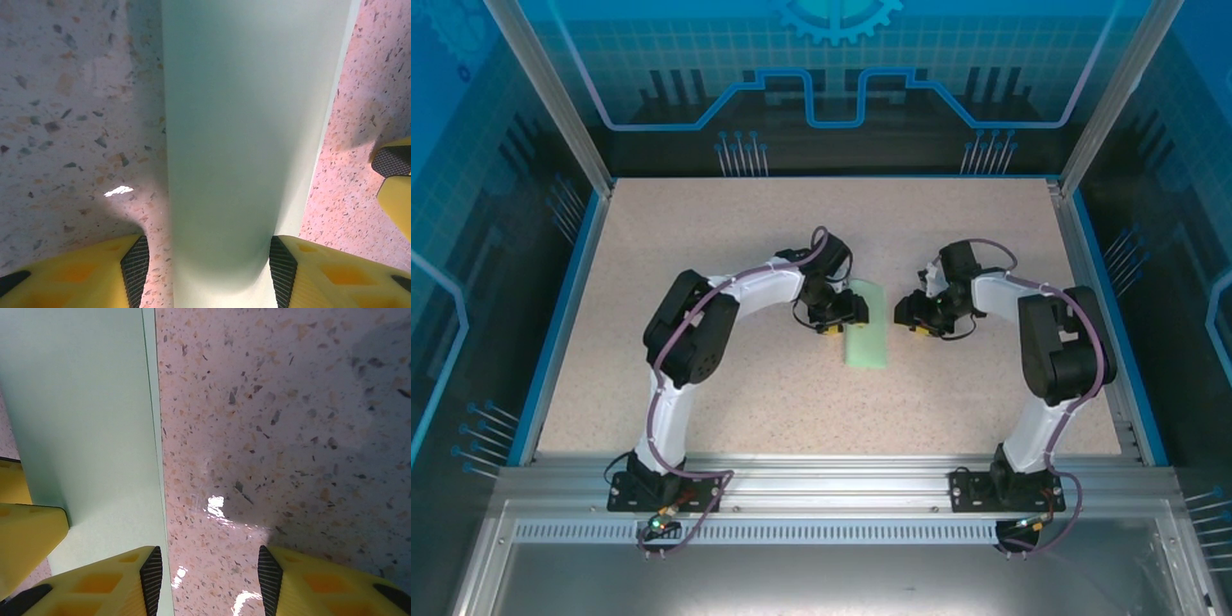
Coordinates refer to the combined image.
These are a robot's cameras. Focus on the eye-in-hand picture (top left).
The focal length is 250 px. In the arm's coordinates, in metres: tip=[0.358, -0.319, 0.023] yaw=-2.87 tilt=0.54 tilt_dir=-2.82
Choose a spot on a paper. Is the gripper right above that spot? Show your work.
Paper: pixel (249, 96)
Where the gripper would land: (198, 233)
Offset right in the image ≈ 0.021 m
Offset up in the image ≈ 0.051 m
Image right, in the arm's axes = (cos(yaw), sin(yaw)) = (cos(-2.87), sin(-2.87)) = (-0.963, -0.268)
Image up, in the arm's axes = (-sin(yaw), cos(yaw)) = (0.268, -0.963)
Move = offset right × image right + offset up × image up = 0.021 × (-0.963, -0.268) + 0.051 × (0.268, -0.963) = (-0.007, -0.055) m
Goal = tip + move = (0.358, -0.319) + (-0.007, -0.055) = (0.351, -0.374) m
Length of the move = √((-0.007)² + (-0.055)²) = 0.055 m
Lined up (within 0.02 m)? 0.055 ≥ 0.02, so no
